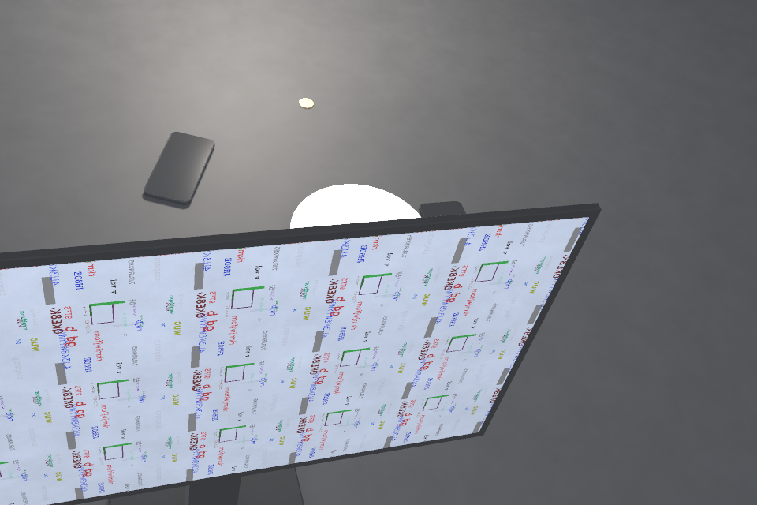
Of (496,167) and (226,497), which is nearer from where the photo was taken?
(226,497)

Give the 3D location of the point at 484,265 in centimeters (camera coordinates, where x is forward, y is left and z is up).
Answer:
(76.1, -9.1, -1.1)

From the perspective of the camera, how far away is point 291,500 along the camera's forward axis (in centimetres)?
105.6

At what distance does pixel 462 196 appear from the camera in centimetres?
147.6

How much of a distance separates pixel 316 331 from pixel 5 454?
0.970ft

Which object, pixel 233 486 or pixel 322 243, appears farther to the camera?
pixel 233 486

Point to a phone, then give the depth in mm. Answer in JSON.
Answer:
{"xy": [179, 168], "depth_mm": 1390}

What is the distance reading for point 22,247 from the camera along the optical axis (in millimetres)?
1244

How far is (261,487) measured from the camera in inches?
41.75

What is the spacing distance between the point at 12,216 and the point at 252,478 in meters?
0.539

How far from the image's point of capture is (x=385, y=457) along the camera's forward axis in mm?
1128

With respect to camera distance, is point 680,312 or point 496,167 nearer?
point 680,312

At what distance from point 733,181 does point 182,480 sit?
3.877ft

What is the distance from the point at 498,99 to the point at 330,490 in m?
0.874

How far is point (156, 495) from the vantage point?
1.030m

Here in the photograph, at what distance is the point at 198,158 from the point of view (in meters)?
1.411

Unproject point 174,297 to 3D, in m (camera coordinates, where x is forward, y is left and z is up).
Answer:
(0.680, 0.156, -0.035)

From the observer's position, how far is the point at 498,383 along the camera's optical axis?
93.3 cm
